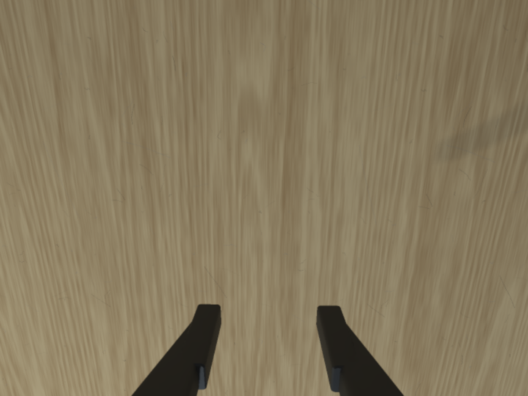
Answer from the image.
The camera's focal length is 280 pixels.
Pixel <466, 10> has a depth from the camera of 5.8 inches.
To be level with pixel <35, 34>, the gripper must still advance 3.2 inches.
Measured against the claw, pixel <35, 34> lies left.
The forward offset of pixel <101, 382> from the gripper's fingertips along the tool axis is 2.9 inches.
